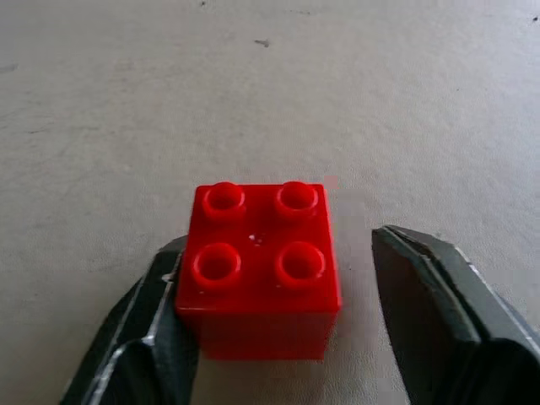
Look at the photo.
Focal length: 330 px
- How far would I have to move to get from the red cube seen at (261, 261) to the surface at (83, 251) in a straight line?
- 6.9 cm
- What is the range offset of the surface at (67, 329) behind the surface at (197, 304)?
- 2.7 cm
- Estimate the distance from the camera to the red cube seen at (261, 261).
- 7.1 cm
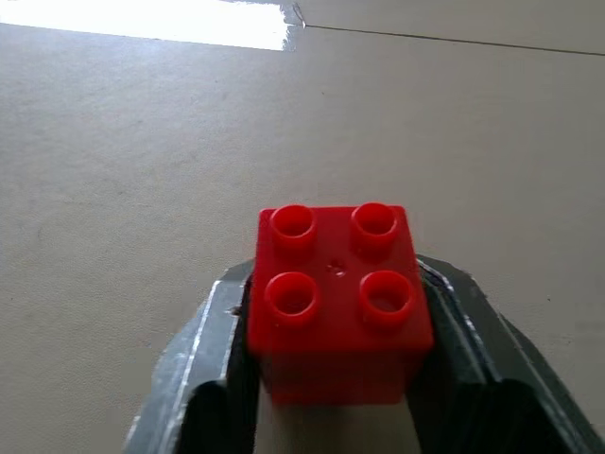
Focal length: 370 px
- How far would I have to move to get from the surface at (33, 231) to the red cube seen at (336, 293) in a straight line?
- 10.8 cm
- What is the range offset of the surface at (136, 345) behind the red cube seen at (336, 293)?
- 2.7 cm
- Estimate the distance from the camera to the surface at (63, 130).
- 15.6 cm
